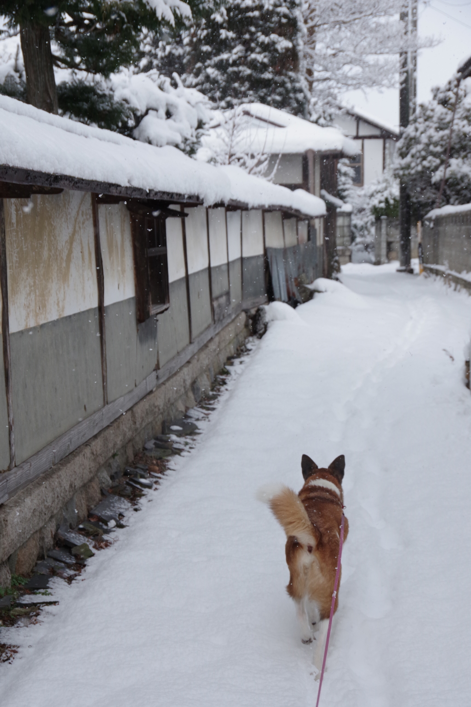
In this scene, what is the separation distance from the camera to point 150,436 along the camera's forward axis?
6.95 m

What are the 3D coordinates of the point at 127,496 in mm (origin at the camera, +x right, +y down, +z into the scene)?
(-975, 1286, 5605)

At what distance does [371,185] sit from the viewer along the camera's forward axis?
35.7 m

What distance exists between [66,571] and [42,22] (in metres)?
5.95

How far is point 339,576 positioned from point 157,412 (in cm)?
393

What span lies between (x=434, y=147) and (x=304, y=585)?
24.3 meters

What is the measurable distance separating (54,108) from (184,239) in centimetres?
238

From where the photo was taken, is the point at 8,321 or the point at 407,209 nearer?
the point at 8,321

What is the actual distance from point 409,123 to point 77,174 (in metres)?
25.9

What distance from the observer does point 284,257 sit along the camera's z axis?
16.7 metres

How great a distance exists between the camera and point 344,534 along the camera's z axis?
3770mm

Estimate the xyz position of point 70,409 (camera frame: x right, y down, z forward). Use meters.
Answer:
(-1.31, 0.44, 4.92)

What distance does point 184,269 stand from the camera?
870 cm

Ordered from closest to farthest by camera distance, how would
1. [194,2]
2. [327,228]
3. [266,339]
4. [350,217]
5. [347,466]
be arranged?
[347,466] → [194,2] → [266,339] → [327,228] → [350,217]

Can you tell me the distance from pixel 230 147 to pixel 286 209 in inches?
267

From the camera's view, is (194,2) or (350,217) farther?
(350,217)

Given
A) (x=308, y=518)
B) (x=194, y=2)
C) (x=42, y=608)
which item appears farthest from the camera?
(x=194, y=2)

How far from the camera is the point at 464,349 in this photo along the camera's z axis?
884 cm

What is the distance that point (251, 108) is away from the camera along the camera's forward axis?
21.4 metres

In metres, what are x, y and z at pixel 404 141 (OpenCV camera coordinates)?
(7.11, -8.89, 26.12)

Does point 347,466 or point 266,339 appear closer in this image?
point 347,466

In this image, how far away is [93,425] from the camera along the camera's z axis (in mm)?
5391

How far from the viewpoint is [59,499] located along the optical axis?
4.59 meters
